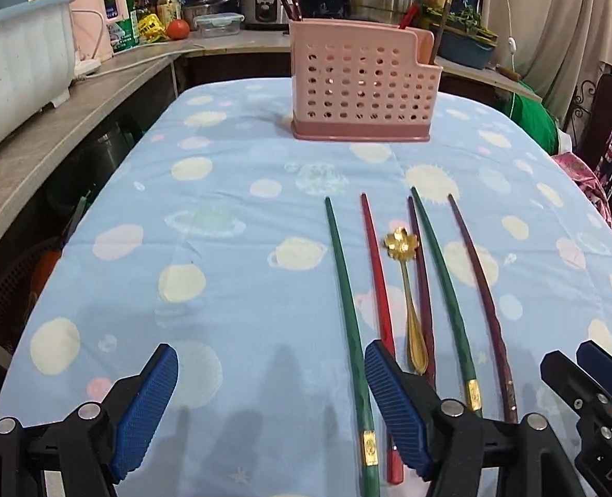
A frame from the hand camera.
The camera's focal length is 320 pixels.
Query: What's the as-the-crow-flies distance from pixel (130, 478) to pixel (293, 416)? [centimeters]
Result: About 10.0 cm.
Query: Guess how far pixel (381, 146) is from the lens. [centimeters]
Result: About 36.9 cm.
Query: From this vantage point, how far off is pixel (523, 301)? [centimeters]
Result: About 21.9 cm.
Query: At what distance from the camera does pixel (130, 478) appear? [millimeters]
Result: About 120 mm.
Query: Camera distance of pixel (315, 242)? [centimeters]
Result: About 25.1 cm.
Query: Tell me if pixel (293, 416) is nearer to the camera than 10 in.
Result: Yep.
